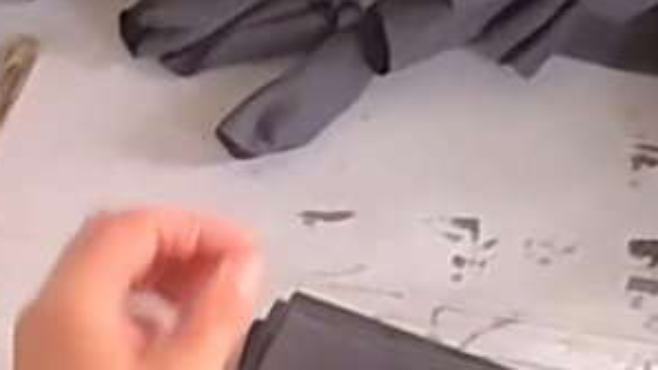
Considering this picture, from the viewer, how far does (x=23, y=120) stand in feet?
1.936

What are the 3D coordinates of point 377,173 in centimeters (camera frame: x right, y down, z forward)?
(2.3, -0.5, 60.0)

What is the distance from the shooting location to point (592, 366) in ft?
1.858

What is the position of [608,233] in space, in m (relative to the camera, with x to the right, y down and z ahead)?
(0.130, 0.023, 0.599)

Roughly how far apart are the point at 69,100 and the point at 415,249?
0.179 metres

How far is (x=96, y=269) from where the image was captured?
0.408 meters

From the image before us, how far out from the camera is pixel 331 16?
1.955 feet

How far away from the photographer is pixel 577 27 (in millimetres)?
619

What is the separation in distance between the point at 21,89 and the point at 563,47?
0.873 feet

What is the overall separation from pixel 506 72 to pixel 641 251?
108 mm

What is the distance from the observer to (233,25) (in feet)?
1.964

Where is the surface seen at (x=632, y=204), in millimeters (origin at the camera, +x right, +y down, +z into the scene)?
(143, 10, 608)

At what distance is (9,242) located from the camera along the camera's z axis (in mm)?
561

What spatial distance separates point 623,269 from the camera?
0.592m

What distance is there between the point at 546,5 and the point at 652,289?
142 mm

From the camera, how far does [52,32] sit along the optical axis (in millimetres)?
612
